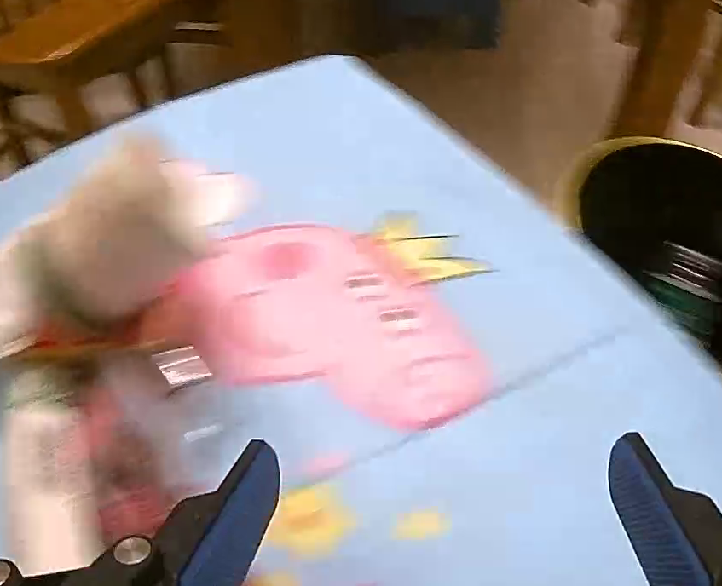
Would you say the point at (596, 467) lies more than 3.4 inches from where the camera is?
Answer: yes
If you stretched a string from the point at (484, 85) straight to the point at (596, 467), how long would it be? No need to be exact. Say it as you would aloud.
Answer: fifty inches
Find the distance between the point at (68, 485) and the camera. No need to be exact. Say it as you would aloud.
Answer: seven inches
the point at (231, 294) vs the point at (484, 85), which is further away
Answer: the point at (484, 85)
